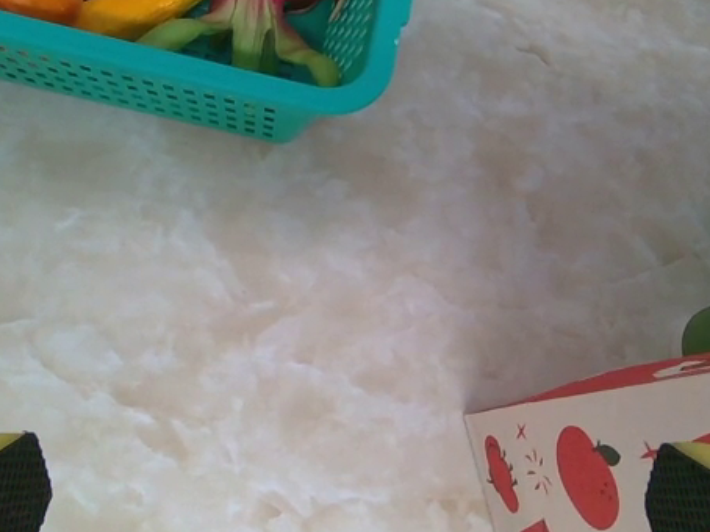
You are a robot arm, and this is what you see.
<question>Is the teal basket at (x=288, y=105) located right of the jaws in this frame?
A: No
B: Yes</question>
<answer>A</answer>
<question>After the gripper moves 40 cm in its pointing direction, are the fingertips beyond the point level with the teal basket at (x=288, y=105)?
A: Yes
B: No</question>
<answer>A</answer>
